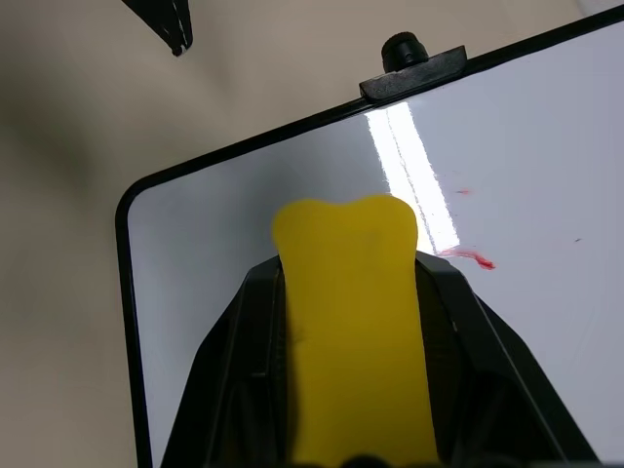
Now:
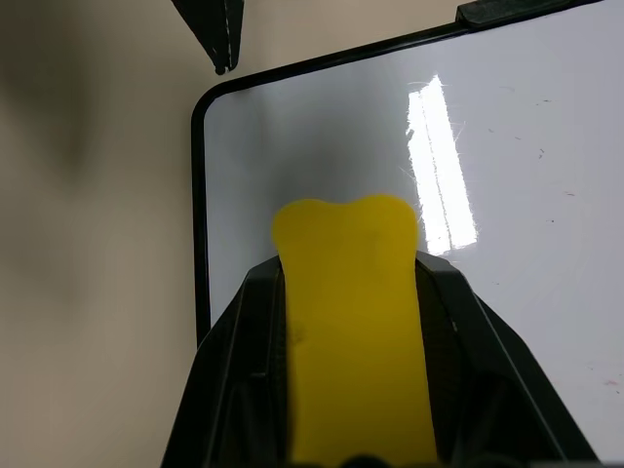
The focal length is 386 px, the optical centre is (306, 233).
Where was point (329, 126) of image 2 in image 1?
[269, 205]
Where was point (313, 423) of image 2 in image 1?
moved
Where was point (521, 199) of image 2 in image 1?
[461, 262]
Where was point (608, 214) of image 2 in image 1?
[547, 269]
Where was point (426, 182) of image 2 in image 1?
hidden
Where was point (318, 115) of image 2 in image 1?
[257, 195]
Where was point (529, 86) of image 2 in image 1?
[457, 147]
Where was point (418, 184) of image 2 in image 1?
hidden
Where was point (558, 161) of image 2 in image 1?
[492, 219]
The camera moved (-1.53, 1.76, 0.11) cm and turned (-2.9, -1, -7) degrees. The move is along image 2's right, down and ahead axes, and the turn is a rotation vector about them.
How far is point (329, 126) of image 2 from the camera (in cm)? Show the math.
Match in image 1: (269, 205)
Lens distortion: small
Corrected for the turn = (269, 205) rotated by (2.9, 1, 7) degrees = (280, 181)
Disparity in y = 181 - 126 = 55 px
Pixels from centre = 181 - 233 = -52 px
Depth = (focal length × move down - pixels from centre × move ahead) / disparity = (386 × 1.76 - (-52) × 0.11) / 55 = (679.36 - (-5.72)) / 55 = 685.08 / 55 = 12.5 cm
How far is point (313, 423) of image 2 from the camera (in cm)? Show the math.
Match in image 1: it moved, so can't triangulate
Depth ≈ 7.2 cm
